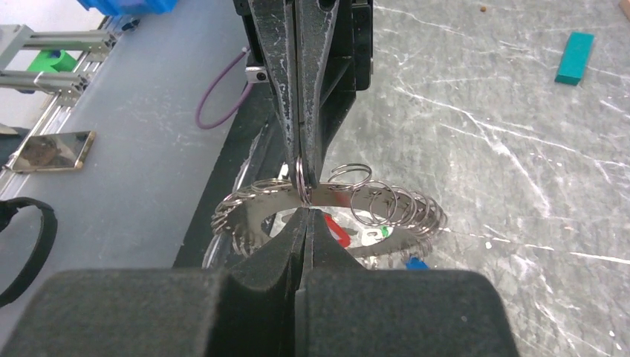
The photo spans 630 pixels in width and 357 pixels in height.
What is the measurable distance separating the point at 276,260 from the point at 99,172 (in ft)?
1.91

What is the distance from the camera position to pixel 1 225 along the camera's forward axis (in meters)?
0.52

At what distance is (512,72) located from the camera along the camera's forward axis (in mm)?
431

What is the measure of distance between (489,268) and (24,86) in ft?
3.08

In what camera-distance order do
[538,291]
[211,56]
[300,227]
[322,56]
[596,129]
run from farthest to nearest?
[211,56], [596,129], [538,291], [322,56], [300,227]

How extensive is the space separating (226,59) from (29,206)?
41.5 centimetres

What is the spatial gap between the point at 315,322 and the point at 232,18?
70.4 centimetres

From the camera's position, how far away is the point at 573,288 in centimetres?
31.2

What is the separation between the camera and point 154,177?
19.83 inches

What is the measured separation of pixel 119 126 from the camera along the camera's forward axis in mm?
578

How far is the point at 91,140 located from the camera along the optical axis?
57.3cm

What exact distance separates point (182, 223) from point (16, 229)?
1.025ft

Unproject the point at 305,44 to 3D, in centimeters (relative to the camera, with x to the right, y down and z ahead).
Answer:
(-0.7, -5.8, 14.1)

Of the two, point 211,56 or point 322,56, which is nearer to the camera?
point 322,56

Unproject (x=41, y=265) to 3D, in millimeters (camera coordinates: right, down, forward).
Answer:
(-424, 135, 484)

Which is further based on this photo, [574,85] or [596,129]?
[574,85]

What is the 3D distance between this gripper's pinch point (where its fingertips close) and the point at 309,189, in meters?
0.01

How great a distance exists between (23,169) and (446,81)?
0.75 metres

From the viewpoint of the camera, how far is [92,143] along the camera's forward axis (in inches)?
22.72

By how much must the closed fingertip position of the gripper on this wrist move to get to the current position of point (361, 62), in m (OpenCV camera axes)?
(0.029, -0.085, 0.037)

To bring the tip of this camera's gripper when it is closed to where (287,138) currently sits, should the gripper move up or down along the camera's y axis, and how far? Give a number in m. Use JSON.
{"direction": "up", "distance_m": 0.036}

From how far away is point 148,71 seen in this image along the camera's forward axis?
625 millimetres

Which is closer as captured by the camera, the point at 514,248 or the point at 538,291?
the point at 538,291

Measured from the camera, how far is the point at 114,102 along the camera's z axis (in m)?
0.61

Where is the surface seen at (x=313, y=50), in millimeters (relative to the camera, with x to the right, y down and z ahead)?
(-3, -55, 140)

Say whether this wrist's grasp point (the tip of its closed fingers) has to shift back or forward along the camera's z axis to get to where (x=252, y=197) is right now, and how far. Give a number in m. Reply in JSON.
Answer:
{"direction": "forward", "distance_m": 0.023}

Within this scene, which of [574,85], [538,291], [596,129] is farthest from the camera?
[574,85]
